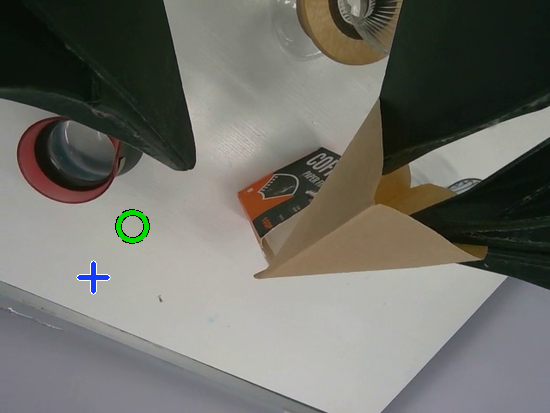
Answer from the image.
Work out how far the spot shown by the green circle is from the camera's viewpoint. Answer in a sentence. In camera coordinates, the spot shown by the green circle has a depth of 43 centimeters.
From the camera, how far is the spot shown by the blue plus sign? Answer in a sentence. The estimated depth of the spot shown by the blue plus sign from the camera is 45 centimeters.
